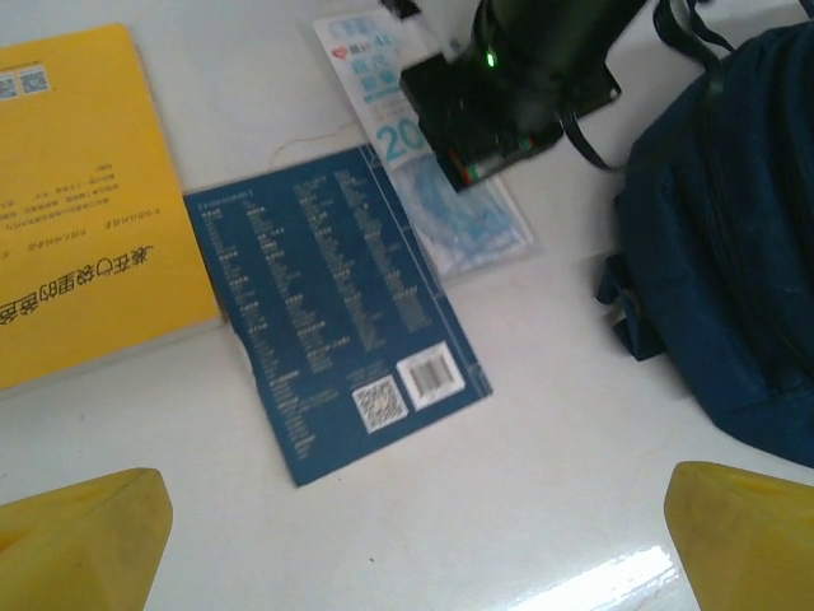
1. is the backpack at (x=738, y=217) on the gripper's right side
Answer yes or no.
yes
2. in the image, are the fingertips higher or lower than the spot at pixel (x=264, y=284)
lower
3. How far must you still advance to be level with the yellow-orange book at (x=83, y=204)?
~8.6 inches
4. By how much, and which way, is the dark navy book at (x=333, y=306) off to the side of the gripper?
1.9 inches left
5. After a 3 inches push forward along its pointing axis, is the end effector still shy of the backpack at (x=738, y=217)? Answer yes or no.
yes
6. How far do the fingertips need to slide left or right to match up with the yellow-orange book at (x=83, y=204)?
7.7 inches left
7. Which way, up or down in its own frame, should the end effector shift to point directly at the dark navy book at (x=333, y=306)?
down
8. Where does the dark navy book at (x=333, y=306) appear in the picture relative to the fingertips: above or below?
above
